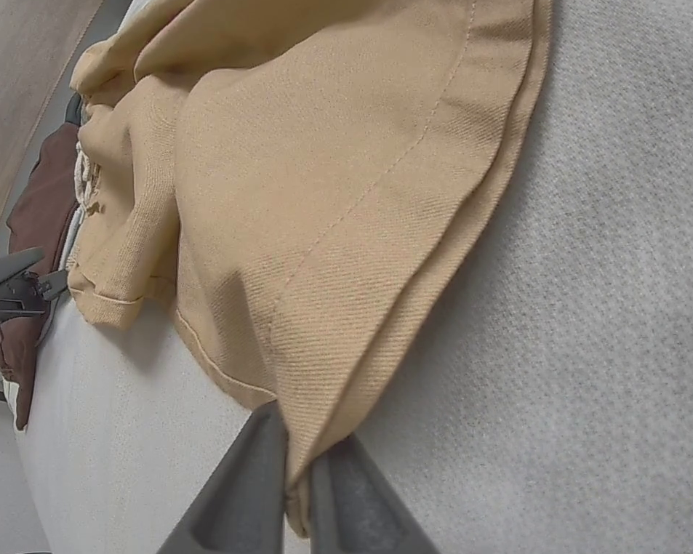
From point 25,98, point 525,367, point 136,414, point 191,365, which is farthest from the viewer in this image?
point 25,98

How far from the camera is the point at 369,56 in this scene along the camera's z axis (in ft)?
0.331

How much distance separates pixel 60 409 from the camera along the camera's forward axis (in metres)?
0.264

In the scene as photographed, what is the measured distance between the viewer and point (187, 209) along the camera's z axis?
107 millimetres

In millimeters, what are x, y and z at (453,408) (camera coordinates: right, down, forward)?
(22, 27, 76)

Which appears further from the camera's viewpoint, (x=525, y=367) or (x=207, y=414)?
(x=207, y=414)

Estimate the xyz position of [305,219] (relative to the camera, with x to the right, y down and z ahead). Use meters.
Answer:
(-0.009, -0.013, 0.084)

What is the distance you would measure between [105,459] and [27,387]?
320 millimetres

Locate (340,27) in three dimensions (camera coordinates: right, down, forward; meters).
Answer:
(0.000, -0.088, 0.116)

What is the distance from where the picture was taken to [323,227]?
82mm

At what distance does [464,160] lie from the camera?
0.254ft

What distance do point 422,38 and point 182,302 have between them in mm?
131

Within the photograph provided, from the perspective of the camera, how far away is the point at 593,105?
67mm

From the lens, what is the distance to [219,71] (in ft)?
0.472

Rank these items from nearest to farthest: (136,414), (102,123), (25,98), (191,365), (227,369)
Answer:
(227,369) → (191,365) → (136,414) → (102,123) → (25,98)

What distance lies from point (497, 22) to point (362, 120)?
0.140 feet

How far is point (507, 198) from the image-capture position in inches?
3.04

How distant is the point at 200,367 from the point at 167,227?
5.9 centimetres

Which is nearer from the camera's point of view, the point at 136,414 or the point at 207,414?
the point at 207,414

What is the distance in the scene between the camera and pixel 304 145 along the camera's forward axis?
97 mm

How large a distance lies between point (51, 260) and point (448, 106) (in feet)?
1.526

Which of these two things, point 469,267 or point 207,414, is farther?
point 207,414

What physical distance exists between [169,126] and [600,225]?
16.9 cm
